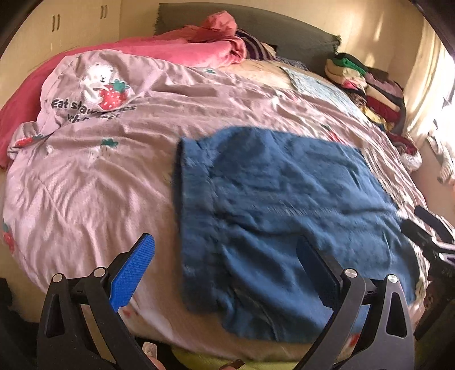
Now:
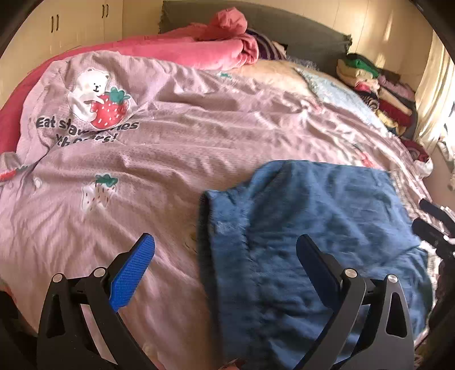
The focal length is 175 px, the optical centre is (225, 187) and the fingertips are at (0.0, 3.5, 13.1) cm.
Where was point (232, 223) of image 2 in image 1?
[198, 160]
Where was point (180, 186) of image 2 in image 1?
[164, 144]
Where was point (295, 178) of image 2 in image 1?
[252, 136]
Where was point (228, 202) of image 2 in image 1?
[196, 145]
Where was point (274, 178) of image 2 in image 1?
[236, 136]
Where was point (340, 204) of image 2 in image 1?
[299, 161]
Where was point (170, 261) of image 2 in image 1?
[151, 186]
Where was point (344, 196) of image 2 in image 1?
[303, 157]
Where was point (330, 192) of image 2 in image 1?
[289, 152]
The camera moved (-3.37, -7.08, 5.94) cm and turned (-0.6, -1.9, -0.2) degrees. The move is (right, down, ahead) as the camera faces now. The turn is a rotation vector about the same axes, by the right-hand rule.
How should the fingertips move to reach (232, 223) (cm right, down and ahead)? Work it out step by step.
In image 1: (198, 160)
Lens distortion: small
With the camera's turn undone = (198, 160) rotated by (0.6, 1.9, 0.2) degrees = (204, 158)
Disparity in y = 158 − 223 = -65 px
Pixels from centre = 158 − 187 = -29 px
Depth = (focal length × move down − pixels from centre × move ahead) / disparity = (175 × (-7.08) − (-29) × 5.94) / (-65) = (-1239 − (-172.26)) / (-65) = -1066.74 / (-65) = 16.4 cm
Right of the camera = (x − centre x) × depth / focal length = (232 − 225) × 16.4 / 175 = 0.7 cm
Down from the camera = (y − centre y) × depth / focal length = (223 − 187) × 16.4 / 175 = 3.4 cm
From the fingertips = (right, down, depth) − fingertips = (0.7, 3.4, 16.4) − (0.0, 3.5, 13.1) = (0.7, -0.1, 3.3) cm
Between the fingers? no
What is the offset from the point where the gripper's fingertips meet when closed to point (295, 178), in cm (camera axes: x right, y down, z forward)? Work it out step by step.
In image 1: (252, 136)
Lens distortion: small
With the camera's turn undone = (252, 136) rotated by (0.6, 1.9, 0.2) degrees = (258, 134)
Disparity in y = 134 − 178 = -44 px
Pixels from centre = 134 − 187 = -53 px
Depth = (focal length × move down − pixels from centre × move ahead) / disparity = (175 × (-7.08) − (-53) × 5.94) / (-44) = (-1239 − (-314.82)) / (-44) = -924.18 / (-44) = 21.0 cm
Right of the camera ≈ 8.9 cm
Down from the camera ≈ -1.1 cm
From the fingertips = (right, down, depth) − fingertips = (8.9, -1.1, 21.0) − (0.0, 3.5, 13.1) = (8.9, -4.6, 7.9) cm
Between the fingers? no
